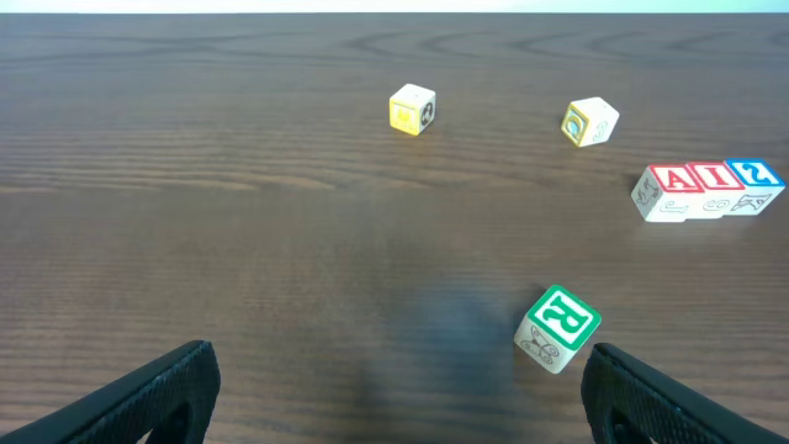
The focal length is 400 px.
Along the gripper's forward direction, how far do the fingertips have left to the cube at <412, 102>? A rough figure will do.
Answer:
approximately 28 centimeters
Relative to the gripper, how far over to the left or right is the green block at <568, 320>? A rough figure will do.
Answer:
right 9 centimeters
I want to point straight at the cube at <412, 102>. In my camera view, up or down?
Answer:
up
How deep is the green block at <568, 320> relative to the fingertips, in the gripper's pointing direction? A rough figure will do.
Answer:
approximately 9 centimeters
